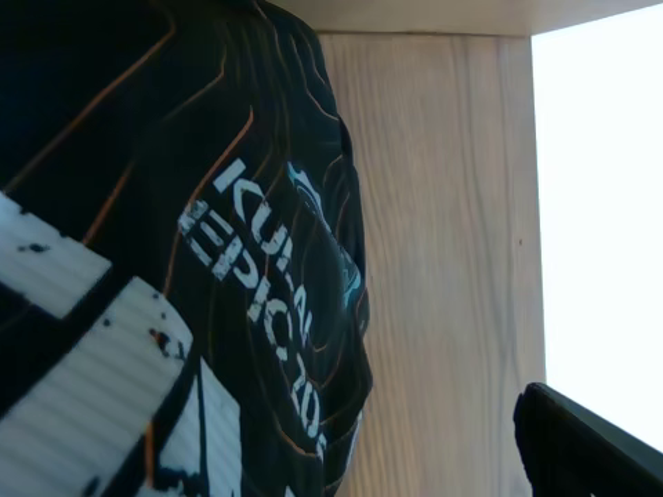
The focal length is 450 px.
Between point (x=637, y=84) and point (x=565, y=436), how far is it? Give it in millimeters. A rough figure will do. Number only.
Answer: 472
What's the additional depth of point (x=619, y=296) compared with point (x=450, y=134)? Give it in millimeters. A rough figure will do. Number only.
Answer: 98
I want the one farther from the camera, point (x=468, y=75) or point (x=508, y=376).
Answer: point (x=508, y=376)
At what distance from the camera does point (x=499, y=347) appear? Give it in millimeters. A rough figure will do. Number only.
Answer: 486
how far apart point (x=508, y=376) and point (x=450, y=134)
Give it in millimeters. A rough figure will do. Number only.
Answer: 292
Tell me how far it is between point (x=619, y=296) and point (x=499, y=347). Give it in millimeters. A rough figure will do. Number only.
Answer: 148
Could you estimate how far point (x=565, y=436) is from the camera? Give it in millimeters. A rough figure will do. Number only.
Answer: 76
